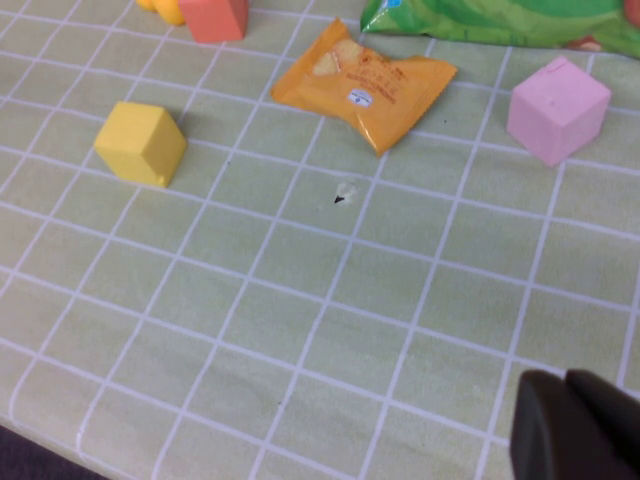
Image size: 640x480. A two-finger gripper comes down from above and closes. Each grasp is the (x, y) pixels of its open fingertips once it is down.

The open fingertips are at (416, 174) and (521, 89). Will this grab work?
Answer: No

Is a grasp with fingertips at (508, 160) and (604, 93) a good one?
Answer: Yes

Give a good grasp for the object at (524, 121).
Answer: [[499, 166], [605, 83]]

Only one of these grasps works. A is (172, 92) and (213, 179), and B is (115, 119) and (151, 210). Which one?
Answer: B

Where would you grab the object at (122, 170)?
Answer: [[99, 195], [186, 112]]

